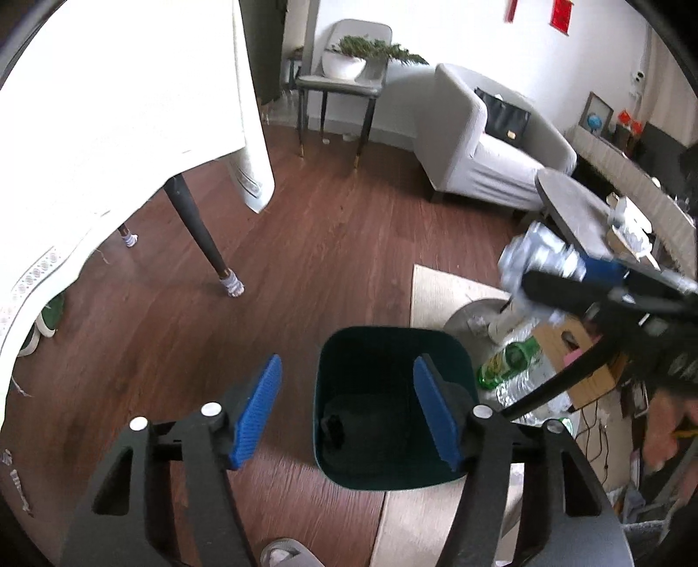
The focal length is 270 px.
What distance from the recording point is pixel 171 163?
0.266m

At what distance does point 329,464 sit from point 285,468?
0.095 metres

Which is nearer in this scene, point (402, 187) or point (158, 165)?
point (158, 165)

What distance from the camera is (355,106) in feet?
4.570

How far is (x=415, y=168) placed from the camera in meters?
1.359

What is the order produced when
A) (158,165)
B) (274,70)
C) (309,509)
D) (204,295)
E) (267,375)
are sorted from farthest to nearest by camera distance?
(274,70), (204,295), (309,509), (158,165), (267,375)

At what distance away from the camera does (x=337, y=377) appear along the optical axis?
498 mm

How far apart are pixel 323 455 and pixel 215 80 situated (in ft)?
2.172

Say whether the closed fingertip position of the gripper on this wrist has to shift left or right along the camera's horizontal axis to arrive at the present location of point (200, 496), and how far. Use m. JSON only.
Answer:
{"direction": "left", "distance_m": 0.035}

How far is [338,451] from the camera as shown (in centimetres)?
47.2

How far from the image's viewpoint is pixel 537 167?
0.903 meters

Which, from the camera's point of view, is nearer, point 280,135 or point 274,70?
point 280,135

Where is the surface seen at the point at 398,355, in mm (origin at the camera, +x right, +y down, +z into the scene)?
(86, 111, 434)

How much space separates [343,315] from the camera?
2.321 feet

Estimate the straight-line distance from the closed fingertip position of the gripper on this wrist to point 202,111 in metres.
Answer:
0.354

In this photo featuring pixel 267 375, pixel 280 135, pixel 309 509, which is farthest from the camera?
pixel 280 135

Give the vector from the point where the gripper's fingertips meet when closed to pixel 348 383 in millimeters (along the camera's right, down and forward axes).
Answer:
(4, 158, 396)

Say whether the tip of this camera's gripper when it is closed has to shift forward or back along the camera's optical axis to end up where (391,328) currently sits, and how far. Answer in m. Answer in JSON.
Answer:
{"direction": "forward", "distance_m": 0.239}

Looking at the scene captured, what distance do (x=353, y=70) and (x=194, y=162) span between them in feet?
3.774

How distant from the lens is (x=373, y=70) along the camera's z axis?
1.084 meters

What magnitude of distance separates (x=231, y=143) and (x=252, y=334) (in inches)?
17.85

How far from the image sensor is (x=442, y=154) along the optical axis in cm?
95.4

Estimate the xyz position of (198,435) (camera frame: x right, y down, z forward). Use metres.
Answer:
(-0.045, 0.044, 0.064)

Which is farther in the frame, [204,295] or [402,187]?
[402,187]

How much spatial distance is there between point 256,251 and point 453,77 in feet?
3.402

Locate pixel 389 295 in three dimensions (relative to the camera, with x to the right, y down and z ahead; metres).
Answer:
(0.124, 0.017, 0.771)

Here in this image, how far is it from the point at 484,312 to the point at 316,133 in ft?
4.921
